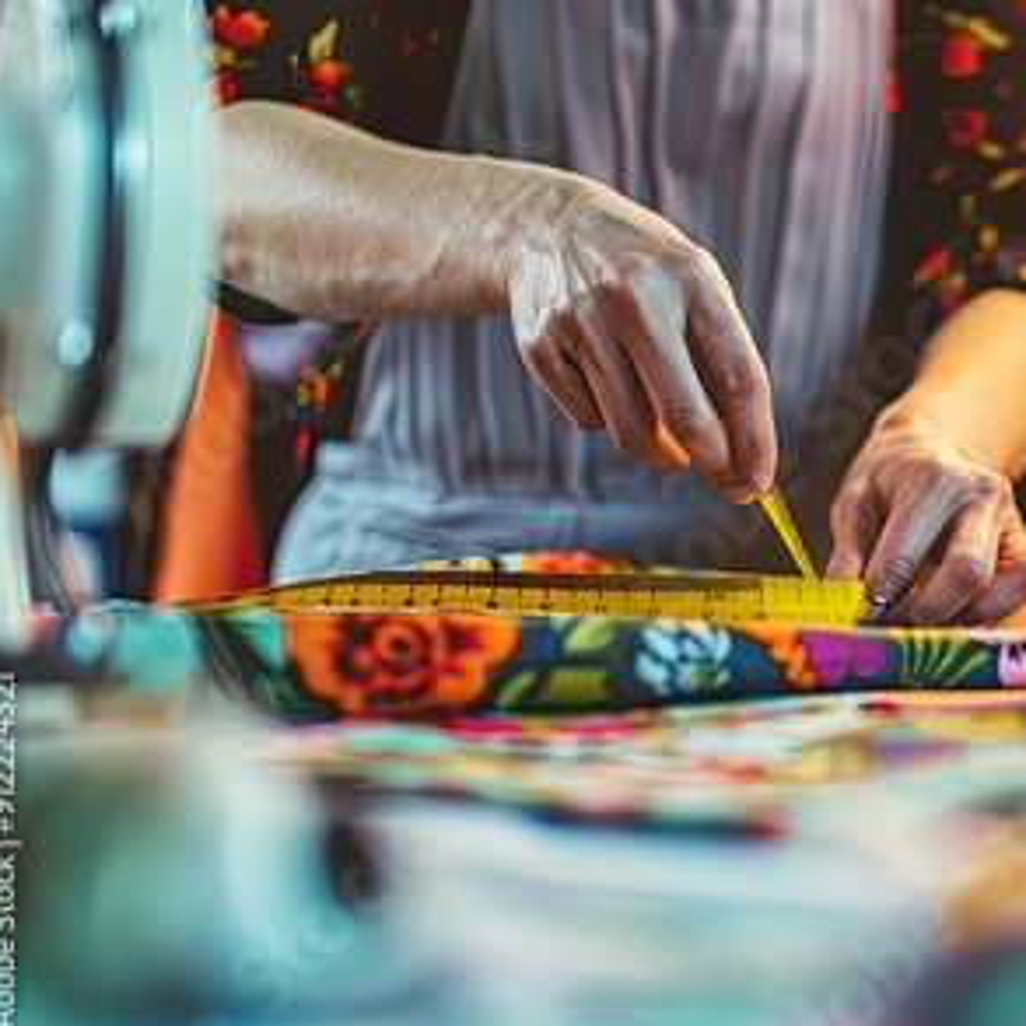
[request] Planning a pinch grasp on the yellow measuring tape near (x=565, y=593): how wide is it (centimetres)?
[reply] around 1.6 centimetres
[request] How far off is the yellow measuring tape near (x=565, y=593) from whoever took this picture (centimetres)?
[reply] around 119.5 centimetres
